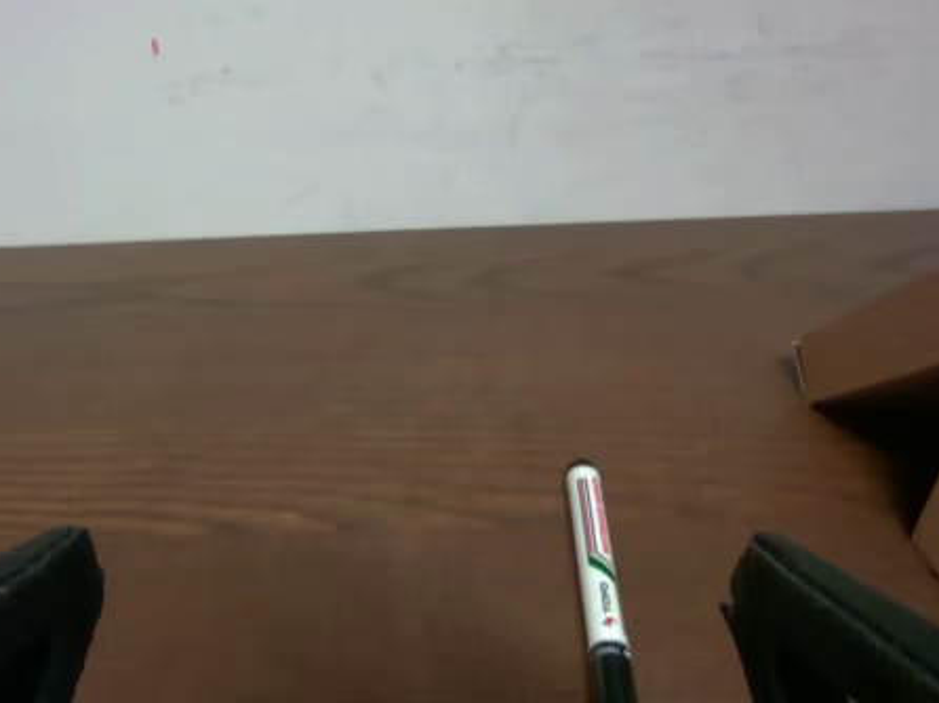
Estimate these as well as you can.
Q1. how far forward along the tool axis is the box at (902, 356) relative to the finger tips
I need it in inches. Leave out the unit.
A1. 7.6

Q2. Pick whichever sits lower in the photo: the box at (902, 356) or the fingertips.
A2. the fingertips

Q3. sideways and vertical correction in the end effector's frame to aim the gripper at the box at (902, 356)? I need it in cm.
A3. right by 21.8 and down by 7.1

